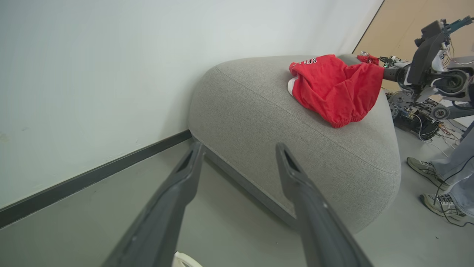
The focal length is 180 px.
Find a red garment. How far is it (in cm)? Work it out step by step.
Pixel: (336, 87)
Edges: (295, 82), (375, 101)
Apparent size = √((375 - 295)² + (101 - 82)²) = 82 px
Actual size ≈ 17.3 cm
Depth = focal length · actual size / apparent size = 180 · 17.3 / 82 = 38.0 cm
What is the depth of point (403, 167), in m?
1.085
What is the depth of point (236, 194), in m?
0.579
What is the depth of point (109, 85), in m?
0.344
